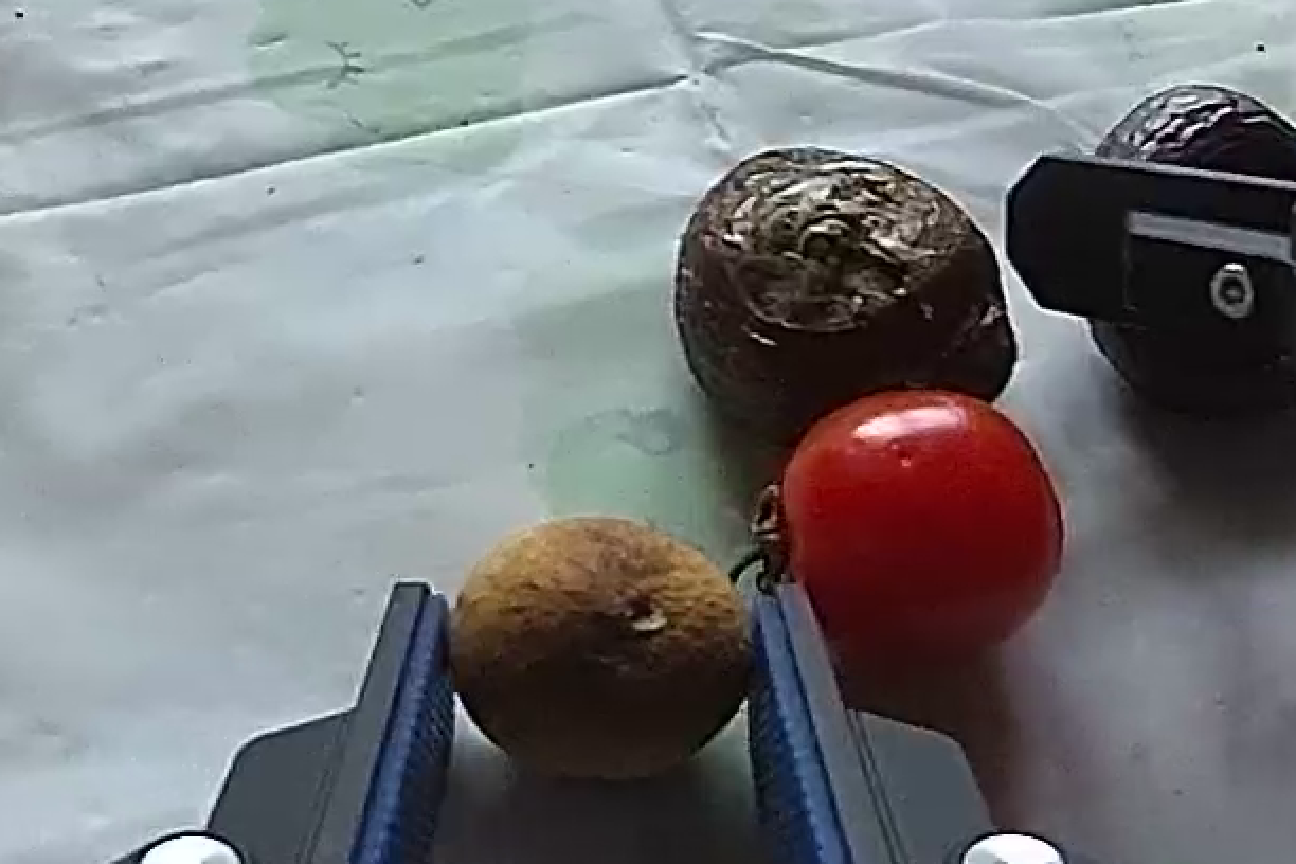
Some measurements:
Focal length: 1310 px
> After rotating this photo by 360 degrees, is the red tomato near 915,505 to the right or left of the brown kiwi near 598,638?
right
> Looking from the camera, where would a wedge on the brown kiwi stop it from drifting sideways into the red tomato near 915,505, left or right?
right
